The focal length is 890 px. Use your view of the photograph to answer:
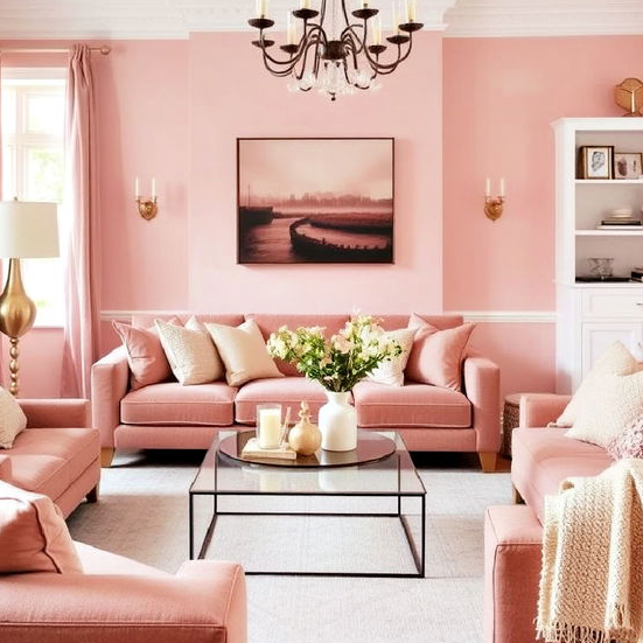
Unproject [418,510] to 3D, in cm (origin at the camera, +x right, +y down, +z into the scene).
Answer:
(48, 93, 440)

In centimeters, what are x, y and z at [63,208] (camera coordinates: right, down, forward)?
(-184, -81, 624)

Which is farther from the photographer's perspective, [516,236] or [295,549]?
[516,236]

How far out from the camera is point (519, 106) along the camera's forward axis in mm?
6022

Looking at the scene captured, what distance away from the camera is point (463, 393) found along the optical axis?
17.0 feet

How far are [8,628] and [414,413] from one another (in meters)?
3.50

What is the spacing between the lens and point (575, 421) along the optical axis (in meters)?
3.99

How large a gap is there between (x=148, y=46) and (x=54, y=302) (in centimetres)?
195

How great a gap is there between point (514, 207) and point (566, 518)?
405 cm

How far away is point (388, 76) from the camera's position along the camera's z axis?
5.82 meters

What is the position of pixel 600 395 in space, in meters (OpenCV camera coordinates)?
(1.21, 0.32, 3.89)

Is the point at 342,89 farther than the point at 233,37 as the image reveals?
No

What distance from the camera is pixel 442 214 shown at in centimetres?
598

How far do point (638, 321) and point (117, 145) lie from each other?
369 cm

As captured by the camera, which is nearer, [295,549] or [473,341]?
[295,549]

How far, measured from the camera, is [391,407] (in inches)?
198

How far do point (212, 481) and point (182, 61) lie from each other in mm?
3474

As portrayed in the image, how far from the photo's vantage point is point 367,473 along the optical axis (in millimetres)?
3755

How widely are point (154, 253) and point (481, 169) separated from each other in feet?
7.65

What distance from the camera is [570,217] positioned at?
5.81 metres

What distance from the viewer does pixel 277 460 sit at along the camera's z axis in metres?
3.73
